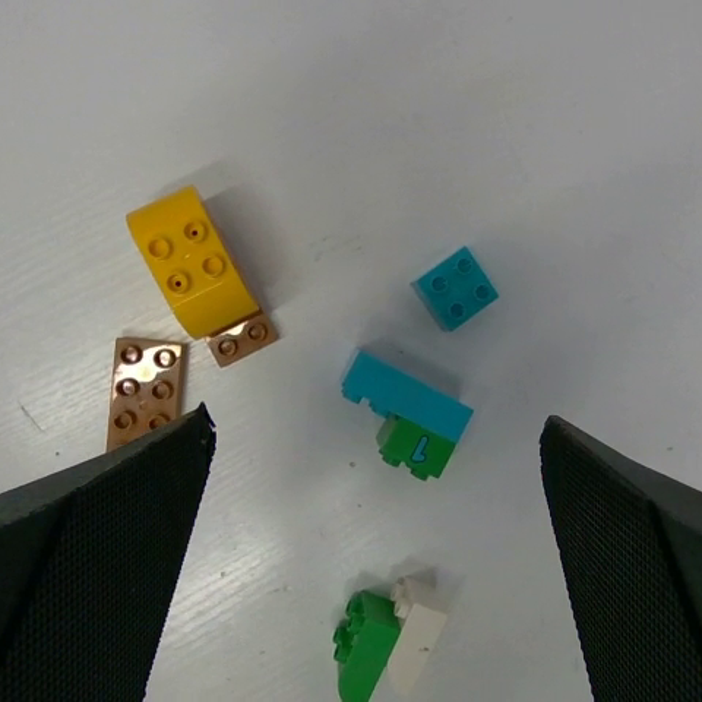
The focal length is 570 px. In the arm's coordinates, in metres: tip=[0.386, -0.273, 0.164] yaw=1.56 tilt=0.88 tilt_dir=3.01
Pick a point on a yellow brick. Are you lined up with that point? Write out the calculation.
Yellow brick: at (193, 263)
Spot straight below the gripper: (347, 388)
Offset right in the picture ≈ -0.067 m
Offset up in the picture ≈ 0.053 m
Picture right, in the arm's axes = (cos(yaw), sin(yaw)) = (cos(1.56), sin(1.56)) = (0.011, 1.000)
Picture up, in the arm's axes = (-sin(yaw), cos(yaw)) = (-1.000, 0.011)
Move = offset right × picture right + offset up × picture up = -0.067 × (0.011, 1.000) + 0.053 × (-1.000, 0.011) = (-0.054, -0.066) m
Goal = tip + move = (0.386, -0.273) + (-0.054, -0.066) = (0.332, -0.339) m
Distance to move = √((-0.054)² + (-0.066)²) = 0.085 m
Lined up (within 0.02 m)? 0.085 ≥ 0.02, so no
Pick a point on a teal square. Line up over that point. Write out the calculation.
Teal square: at (455, 287)
Spot straight below the gripper: (347, 388)
Offset right in the picture ≈ 0.054 m
Offset up in the picture ≈ 0.051 m
Picture right, in the arm's axes = (cos(yaw), sin(yaw)) = (cos(1.56), sin(1.56)) = (0.011, 1.000)
Picture up, in the arm's axes = (-sin(yaw), cos(yaw)) = (-1.000, 0.011)
Move = offset right × picture right + offset up × picture up = 0.054 × (0.011, 1.000) + 0.051 × (-1.000, 0.011) = (-0.050, 0.055) m
Goal = tip + move = (0.386, -0.273) + (-0.050, 0.055) = (0.336, -0.218) m
Distance to move = √((-0.050)² + 0.055²) = 0.074 m
Lined up already (within 0.02 m)? 0.074 ≥ 0.02, so no
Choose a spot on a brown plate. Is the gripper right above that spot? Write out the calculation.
Brown plate: at (146, 389)
Spot straight below the gripper: (347, 388)
Offset right in the picture ≈ -0.096 m
Offset up in the picture ≈ -0.003 m
Picture right, in the arm's axes = (cos(yaw), sin(yaw)) = (cos(1.56), sin(1.56)) = (0.011, 1.000)
Picture up, in the arm's axes = (-sin(yaw), cos(yaw)) = (-1.000, 0.011)
Move = offset right × picture right + offset up × picture up = -0.096 × (0.011, 1.000) + (-0.003) × (-1.000, 0.011) = (0.002, -0.096) m
Goal = tip + move = (0.386, -0.273) + (0.002, -0.096) = (0.388, -0.369) m
Distance to move = √(0.002² + (-0.096)²) = 0.096 m
Lined up (within 0.02 m)? 0.096 ≥ 0.02, so no
